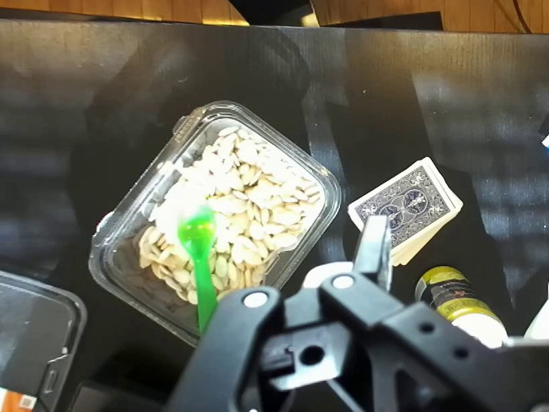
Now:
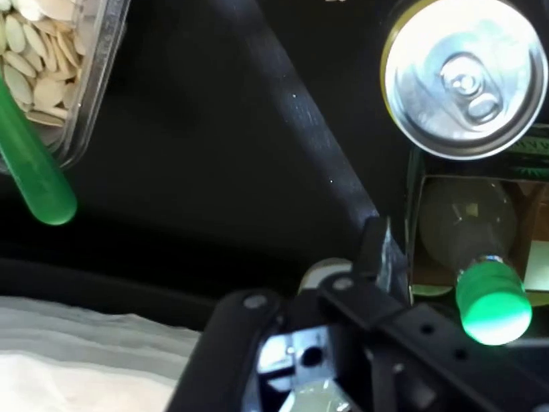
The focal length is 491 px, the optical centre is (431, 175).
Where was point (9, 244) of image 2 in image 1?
[140, 386]
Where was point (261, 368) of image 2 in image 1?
on the gripper
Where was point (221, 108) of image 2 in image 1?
hidden
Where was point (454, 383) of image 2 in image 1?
on the gripper
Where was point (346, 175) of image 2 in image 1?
hidden
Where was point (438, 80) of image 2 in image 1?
hidden
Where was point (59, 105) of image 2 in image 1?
hidden
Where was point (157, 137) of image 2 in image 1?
hidden
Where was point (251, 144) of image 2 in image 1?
hidden
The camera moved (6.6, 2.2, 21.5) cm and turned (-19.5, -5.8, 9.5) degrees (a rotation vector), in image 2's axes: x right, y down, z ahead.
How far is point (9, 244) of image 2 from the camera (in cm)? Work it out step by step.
In image 1: (140, 386)
Lens distortion: small
Corrected for the turn = (140, 386) rotated by (19.5, 5.8, -9.5) degrees = (246, 237)
Parallax in x = 246 - 9 = 237 px
Pixels from centre = 246 - 431 = -185 px
Depth = (focal length * move right - pixels from centre * move ahead) / parallax = (491 * 6.6 - (-185) * 21.5) / 237 = (3240.6 - (-3977.5)) / 237 = 7218.1 / 237 = 30.5 cm
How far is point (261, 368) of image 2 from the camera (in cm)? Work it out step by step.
In image 1: it moves with the camera, so can't triangulate
Estimated depth: about 9.2 cm
